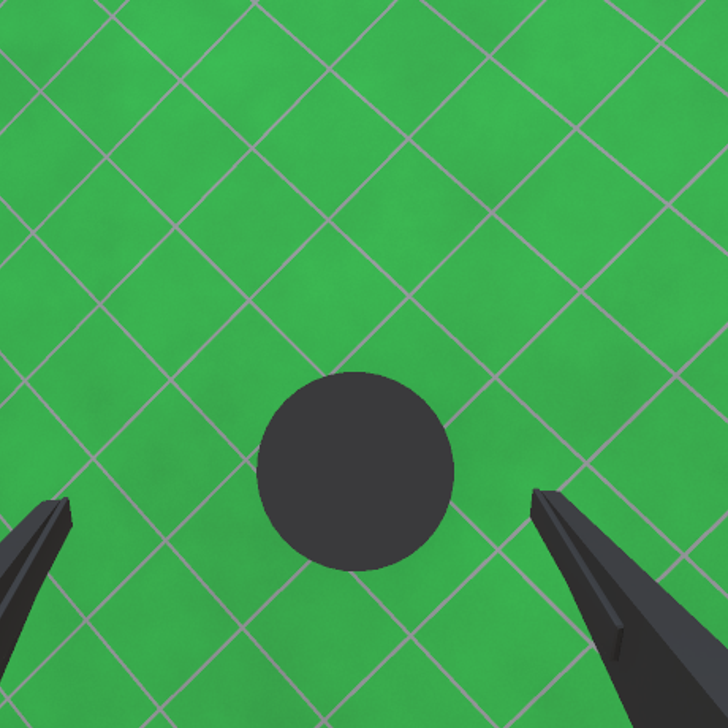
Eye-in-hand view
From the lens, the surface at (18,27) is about 29.5 cm away.
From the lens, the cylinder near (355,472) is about 18.5 cm away.
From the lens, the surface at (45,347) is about 27.7 cm away.
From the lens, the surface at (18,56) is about 29.3 cm away.
